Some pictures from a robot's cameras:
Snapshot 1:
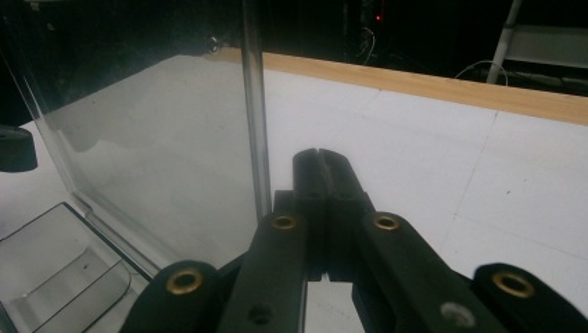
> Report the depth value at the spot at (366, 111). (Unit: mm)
About 319 mm from the camera.
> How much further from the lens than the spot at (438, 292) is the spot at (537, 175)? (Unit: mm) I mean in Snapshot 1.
173 mm, approximately.
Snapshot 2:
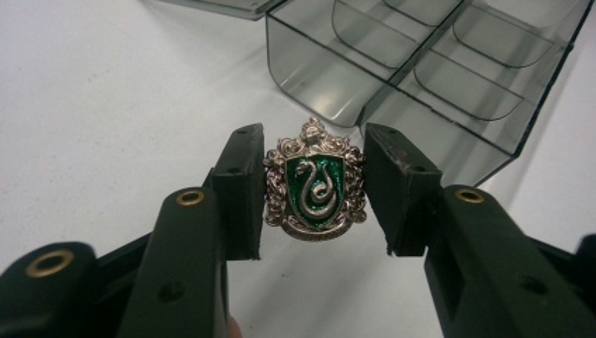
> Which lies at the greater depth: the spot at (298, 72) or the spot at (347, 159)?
The spot at (298, 72).
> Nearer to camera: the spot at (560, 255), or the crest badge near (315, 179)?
The spot at (560, 255) is closest.
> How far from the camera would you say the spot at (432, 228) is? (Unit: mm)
Roughly 74 mm from the viewpoint.
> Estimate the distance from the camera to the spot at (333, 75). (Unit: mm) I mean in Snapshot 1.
Roughly 431 mm from the viewpoint.
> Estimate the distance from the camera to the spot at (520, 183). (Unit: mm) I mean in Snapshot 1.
Estimated at 220 mm.
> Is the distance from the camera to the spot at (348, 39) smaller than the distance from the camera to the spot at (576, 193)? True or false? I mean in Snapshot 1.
false
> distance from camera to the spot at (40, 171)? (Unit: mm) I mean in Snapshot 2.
Estimated at 140 mm.
